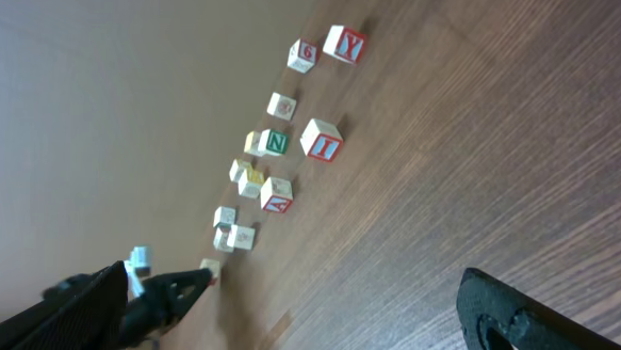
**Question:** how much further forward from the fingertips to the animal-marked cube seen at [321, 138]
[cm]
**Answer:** Projected onto the approach axis, the distance from the fingertips to the animal-marked cube seen at [321, 138] comes to 24 centimetres.

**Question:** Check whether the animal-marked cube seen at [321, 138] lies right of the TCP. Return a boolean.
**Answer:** True

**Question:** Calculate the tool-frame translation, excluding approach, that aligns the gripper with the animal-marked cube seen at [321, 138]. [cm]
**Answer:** Aligning the claw with the animal-marked cube seen at [321, 138] in the gripper's own frame takes 3 centimetres to the right and 5 centimetres down.

